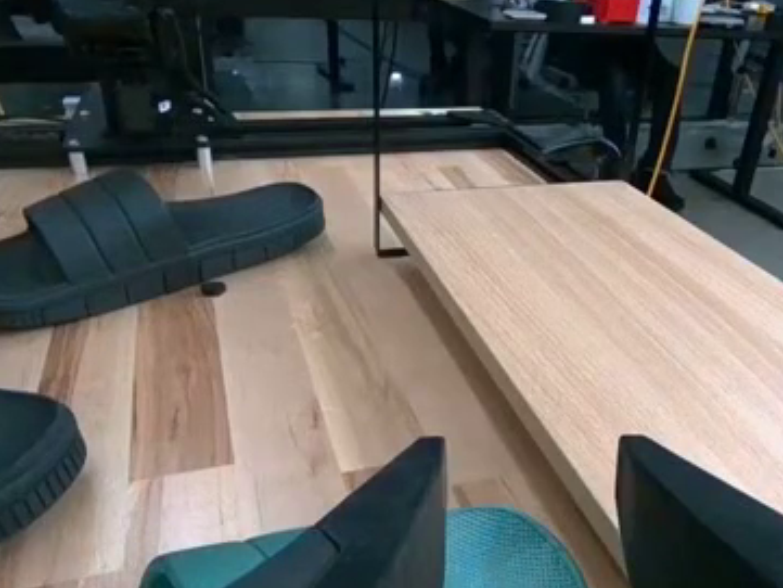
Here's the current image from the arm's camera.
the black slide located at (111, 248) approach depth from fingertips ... 30.5 centimetres
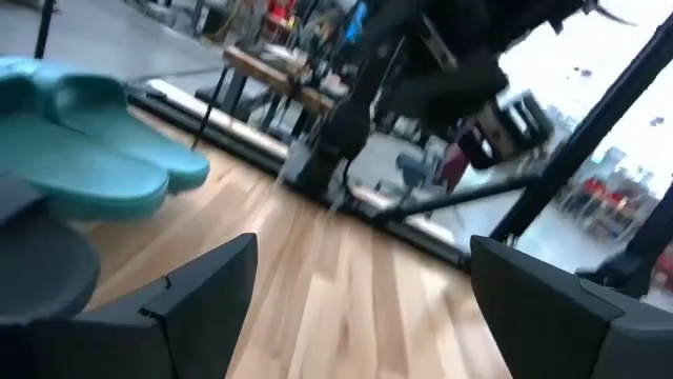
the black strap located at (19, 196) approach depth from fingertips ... 10.1 centimetres
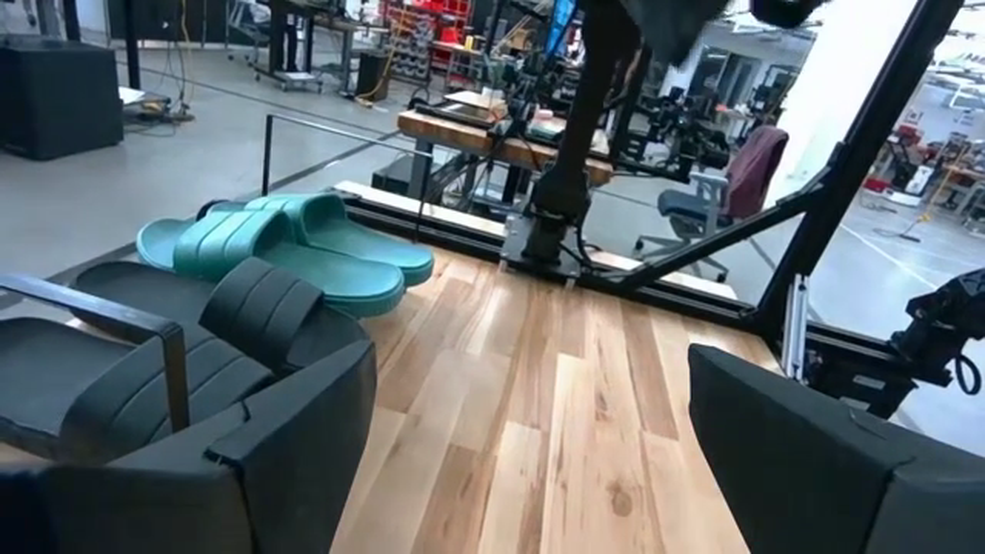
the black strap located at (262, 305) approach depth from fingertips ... 25.2 centimetres
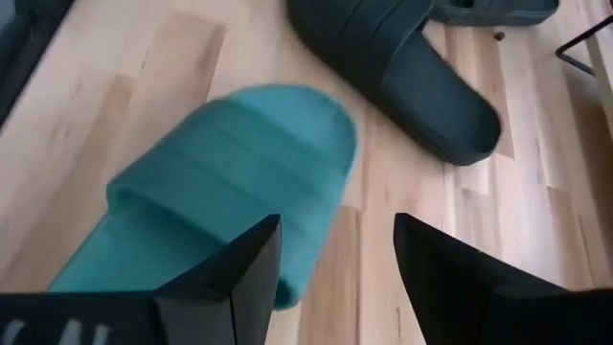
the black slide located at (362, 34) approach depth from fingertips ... 16.2 centimetres
